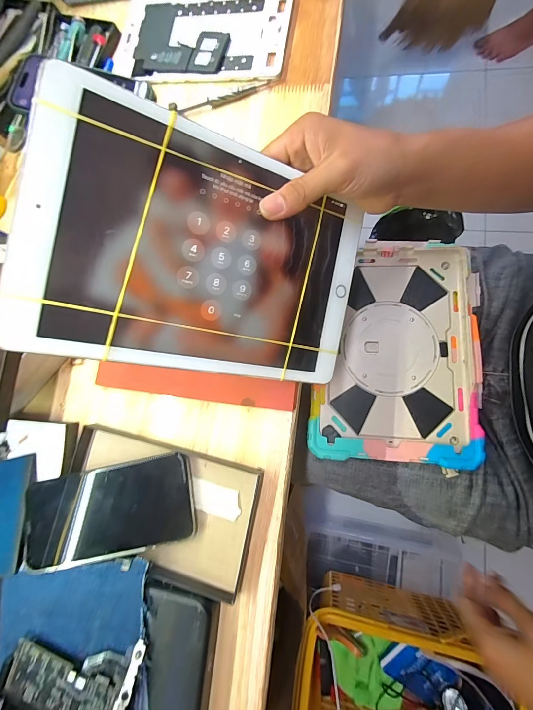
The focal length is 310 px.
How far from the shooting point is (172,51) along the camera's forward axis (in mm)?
327

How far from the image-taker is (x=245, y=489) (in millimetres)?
279

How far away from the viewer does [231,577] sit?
27.5 cm

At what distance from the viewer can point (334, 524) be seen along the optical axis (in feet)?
2.64

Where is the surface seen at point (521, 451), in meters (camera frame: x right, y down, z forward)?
(0.279, 0.102, 0.339)

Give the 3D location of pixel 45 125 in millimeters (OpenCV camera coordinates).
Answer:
(-125, -132, 169)

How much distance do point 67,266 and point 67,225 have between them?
24 mm

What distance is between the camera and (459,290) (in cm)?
35.5

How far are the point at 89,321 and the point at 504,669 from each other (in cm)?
44.7

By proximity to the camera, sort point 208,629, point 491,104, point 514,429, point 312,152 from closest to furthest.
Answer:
point 312,152 → point 208,629 → point 514,429 → point 491,104

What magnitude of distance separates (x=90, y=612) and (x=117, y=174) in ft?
1.07

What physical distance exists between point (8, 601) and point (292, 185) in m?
0.40

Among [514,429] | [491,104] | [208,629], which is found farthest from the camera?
[491,104]

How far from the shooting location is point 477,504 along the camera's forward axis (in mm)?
349

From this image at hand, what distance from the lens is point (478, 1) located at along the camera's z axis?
75.9 centimetres

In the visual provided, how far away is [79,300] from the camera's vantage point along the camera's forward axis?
7.60 inches

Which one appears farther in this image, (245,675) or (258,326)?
(245,675)

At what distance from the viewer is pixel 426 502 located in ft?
1.20

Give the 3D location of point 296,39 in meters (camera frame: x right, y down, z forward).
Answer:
(0.034, -0.349, 0.308)

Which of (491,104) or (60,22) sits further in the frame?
(491,104)

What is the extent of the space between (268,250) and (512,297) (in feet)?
1.05

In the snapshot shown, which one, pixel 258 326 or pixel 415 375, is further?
pixel 415 375

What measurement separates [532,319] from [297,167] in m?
0.31
